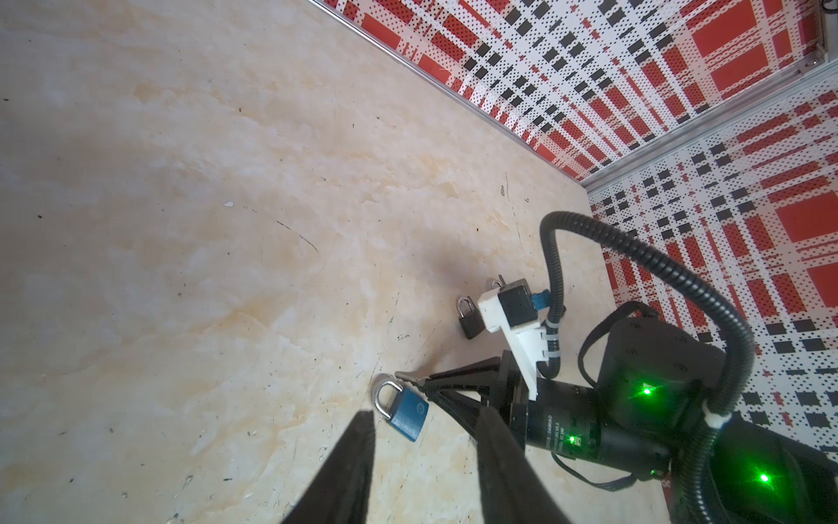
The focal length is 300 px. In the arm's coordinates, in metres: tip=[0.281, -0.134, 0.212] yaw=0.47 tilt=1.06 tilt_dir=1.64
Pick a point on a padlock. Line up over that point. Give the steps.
Padlock: pixel (406, 415)
Spot straight below the gripper: (281, 425)
Gap right in the image ~ 0.112 m
Gap up in the image ~ 0.006 m
Image right, in the arm's axes = (cos(yaw), sin(yaw)) = (cos(0.47), sin(0.47)) = (0.892, 0.453)
Image up, in the arm's axes = (-sin(yaw), cos(yaw)) = (-0.453, 0.892)
Move = gap right * image right + gap up * image up = 0.112 * (0.892, 0.453) + 0.006 * (-0.453, 0.892) = (0.097, 0.056) m
Goal = tip + move = (0.281, -0.134) + (0.097, 0.056) = (0.378, -0.078) m
Distance to move = sqrt(0.097**2 + 0.056**2) = 0.112 m
Lined up already (within 0.02 m)? 0.112 >= 0.02, so no
